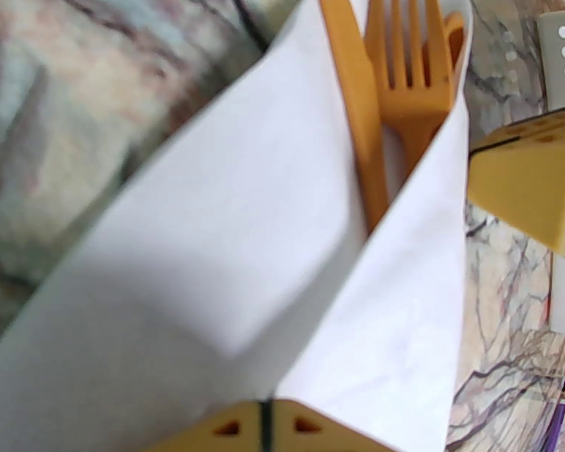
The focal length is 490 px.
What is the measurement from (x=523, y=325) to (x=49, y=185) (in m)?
0.315

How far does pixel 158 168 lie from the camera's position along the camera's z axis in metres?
0.077

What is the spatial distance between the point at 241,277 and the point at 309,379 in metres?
0.029

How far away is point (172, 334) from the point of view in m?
0.079

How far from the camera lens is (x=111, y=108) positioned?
0.072 metres

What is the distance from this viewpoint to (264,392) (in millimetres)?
93

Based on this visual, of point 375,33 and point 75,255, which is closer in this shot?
point 75,255

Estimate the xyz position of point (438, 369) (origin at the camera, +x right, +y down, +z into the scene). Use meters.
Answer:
(0.047, 0.044, 0.139)

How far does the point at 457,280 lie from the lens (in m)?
0.137

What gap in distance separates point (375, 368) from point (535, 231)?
0.216 ft

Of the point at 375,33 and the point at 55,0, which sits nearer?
the point at 55,0

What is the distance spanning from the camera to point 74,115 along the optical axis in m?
0.067

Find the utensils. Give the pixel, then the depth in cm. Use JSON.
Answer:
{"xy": [406, 67], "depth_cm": 12.0}

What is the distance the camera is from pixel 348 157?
110 mm

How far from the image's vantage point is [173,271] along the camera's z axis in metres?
0.079

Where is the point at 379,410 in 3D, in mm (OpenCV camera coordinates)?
(26, 49, 121)

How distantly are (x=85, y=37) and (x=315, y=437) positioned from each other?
74 mm
